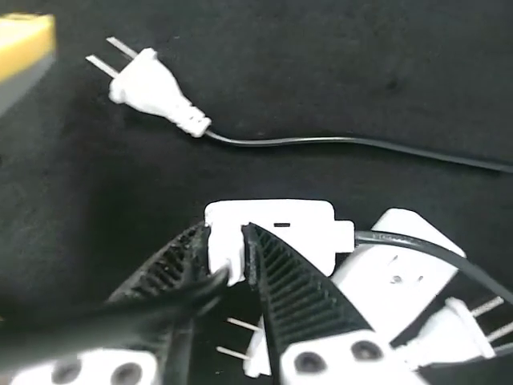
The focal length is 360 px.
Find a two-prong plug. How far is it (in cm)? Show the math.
Pixel: (145, 84)
Edges: (131, 105), (171, 73)
Size in pixels = √((171 − 131)² + (105 − 73)²) = 51 px
Actual size ≈ 2.1 cm
Depth = focal length × actual size ÷ size in pixels = 360 × 2.1 ÷ 51 = 14.8 cm
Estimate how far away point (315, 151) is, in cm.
15.5
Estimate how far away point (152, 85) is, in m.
0.149
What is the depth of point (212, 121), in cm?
15.8
